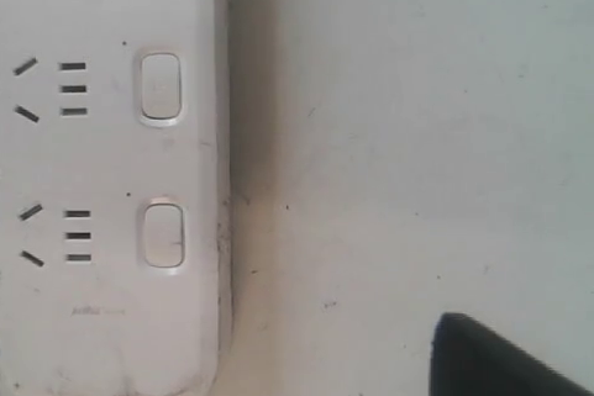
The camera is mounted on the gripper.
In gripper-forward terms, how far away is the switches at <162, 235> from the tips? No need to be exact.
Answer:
5 centimetres along the approach axis.
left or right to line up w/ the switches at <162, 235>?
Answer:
I'd say left.
